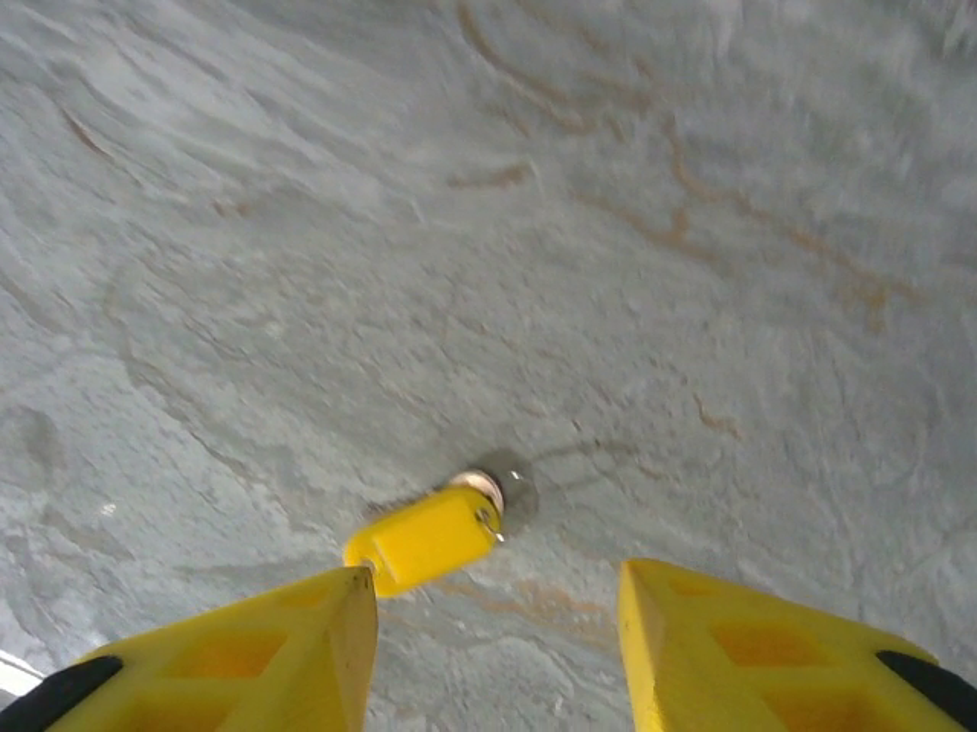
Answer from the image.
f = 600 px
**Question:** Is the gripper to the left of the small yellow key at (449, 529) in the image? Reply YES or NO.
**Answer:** NO

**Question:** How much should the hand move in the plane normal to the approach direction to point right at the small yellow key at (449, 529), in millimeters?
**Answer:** left 12 millimeters and down 40 millimeters

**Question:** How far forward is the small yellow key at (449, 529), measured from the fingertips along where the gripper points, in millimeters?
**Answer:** approximately 61 millimeters

